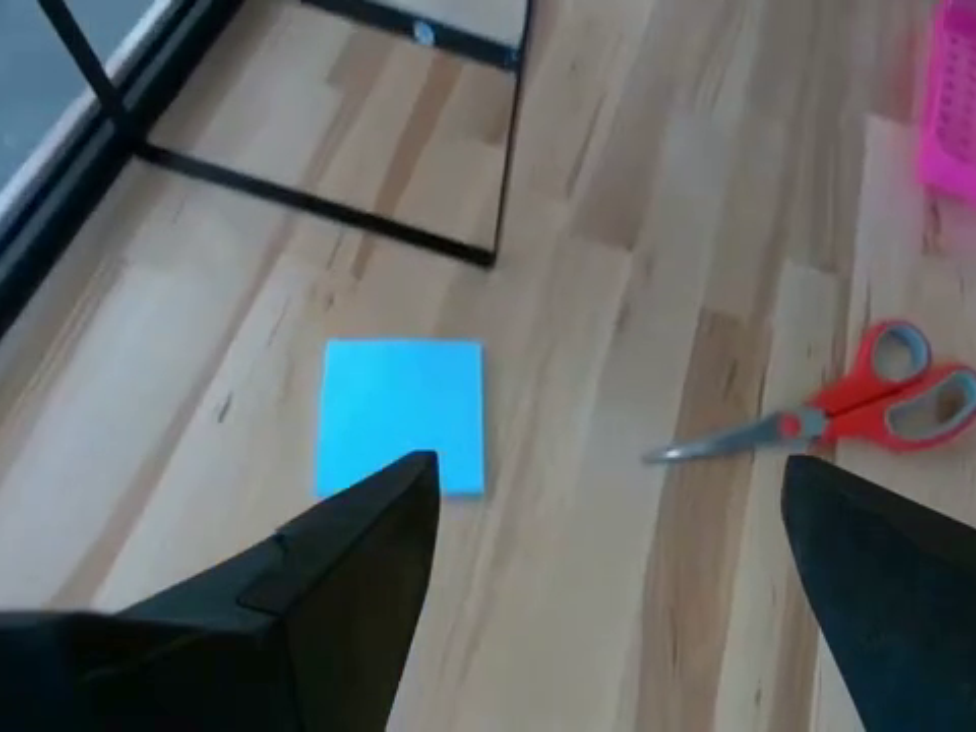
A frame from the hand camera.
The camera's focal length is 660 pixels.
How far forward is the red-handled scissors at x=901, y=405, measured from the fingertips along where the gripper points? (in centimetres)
23.9
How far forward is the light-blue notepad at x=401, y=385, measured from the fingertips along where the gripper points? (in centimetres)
20.6
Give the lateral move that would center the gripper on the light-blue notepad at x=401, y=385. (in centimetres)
9.2 to the left
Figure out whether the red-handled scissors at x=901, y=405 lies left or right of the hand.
right
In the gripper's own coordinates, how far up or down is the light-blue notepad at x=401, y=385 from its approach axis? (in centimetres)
6.2 down
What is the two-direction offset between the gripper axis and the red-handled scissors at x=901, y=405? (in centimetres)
17.5 to the right, 8.6 down
